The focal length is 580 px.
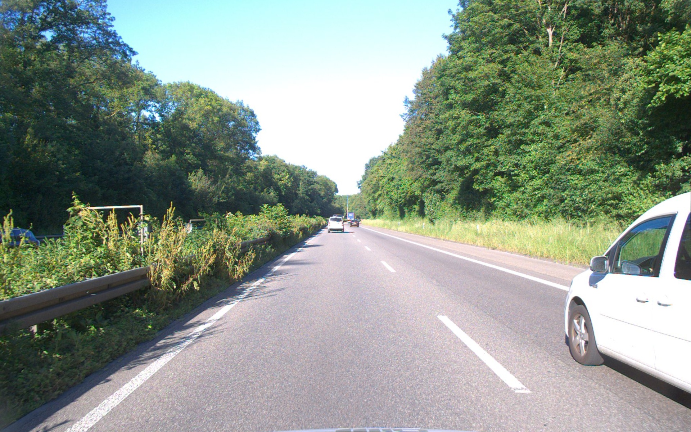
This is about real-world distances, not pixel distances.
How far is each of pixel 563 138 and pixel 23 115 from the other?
122 feet

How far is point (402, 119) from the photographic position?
7215cm

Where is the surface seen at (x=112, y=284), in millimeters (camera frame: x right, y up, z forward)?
(-3049, -871, 7412)

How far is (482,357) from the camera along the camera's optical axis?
673 cm

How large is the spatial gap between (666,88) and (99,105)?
7413cm

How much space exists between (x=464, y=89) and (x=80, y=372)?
3837 centimetres

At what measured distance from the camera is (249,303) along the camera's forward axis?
10.8 meters

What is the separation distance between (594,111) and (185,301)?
24.6 metres

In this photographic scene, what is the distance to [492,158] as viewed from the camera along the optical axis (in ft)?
135

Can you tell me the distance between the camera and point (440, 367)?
6254mm

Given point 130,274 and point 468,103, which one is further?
point 468,103

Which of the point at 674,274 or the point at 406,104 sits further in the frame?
the point at 406,104

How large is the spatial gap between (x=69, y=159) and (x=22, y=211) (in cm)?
861

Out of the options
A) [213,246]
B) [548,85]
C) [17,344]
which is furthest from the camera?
[548,85]

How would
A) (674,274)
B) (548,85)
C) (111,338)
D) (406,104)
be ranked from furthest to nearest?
(406,104) → (548,85) → (111,338) → (674,274)

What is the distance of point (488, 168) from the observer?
141ft

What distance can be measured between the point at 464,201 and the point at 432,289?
40.0 meters

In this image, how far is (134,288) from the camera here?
8.24m

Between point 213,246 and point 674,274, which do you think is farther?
point 213,246

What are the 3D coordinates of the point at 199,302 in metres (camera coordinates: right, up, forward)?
(-2.68, -1.52, 10.27)

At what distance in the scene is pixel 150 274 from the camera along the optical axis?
8900 mm

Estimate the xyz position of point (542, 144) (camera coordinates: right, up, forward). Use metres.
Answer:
(11.53, 3.92, 34.96)

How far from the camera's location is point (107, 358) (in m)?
6.07
